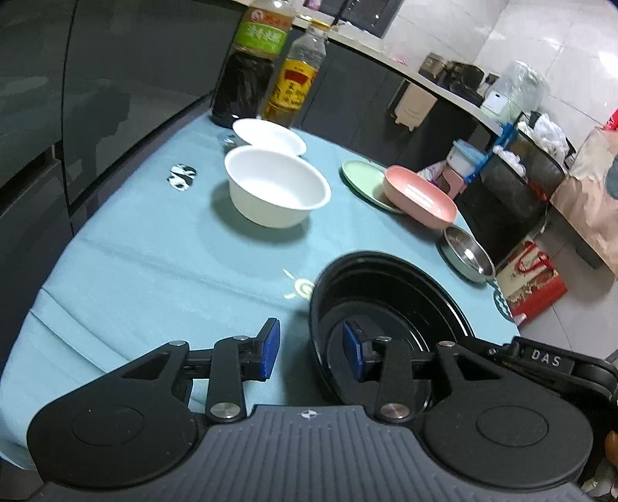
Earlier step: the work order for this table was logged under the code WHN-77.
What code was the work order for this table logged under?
The work order was logged under the code WHN-77.
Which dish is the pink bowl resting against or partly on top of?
The pink bowl is partly on top of the green plate.
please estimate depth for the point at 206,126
40.9 cm
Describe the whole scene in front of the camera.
A table covered with a light blue cloth stands in a kitchen, with several bowls, a green plate and two bottles on it. Behind it are dark cabinets, a cluttered counter and white tiled walls. Parts of a black gripper with blue fingertips are visible in the foreground.
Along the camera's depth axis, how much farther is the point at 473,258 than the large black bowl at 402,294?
19.7 cm
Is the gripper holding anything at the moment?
No, its blue-tipped fingers are open and nothing is gripped between them.
